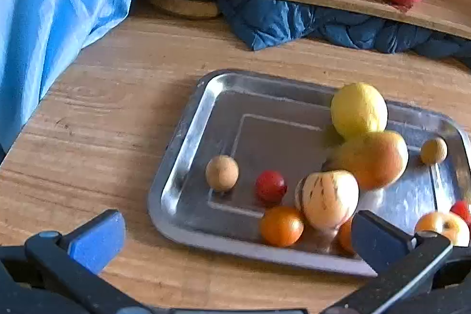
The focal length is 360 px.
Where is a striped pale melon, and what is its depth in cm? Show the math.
Pixel: (328, 197)
Edge pixels: (307, 222), (349, 172)
Size in pixels = sqrt((349 - 307)^2 + (222 - 172)^2) = 65 px
Actual size: about 4.6 cm
Depth = focal length * actual size / size in pixels = 360 * 4.6 / 65 = 25.5 cm
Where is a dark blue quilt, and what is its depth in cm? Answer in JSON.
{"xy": [330, 25], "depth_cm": 41.5}
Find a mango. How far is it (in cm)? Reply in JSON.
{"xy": [374, 159], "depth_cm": 26.3}
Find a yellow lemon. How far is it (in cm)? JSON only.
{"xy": [359, 109], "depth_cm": 29.2}
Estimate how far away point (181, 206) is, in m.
0.257
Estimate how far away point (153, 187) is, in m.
0.252
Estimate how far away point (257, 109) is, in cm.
33.1
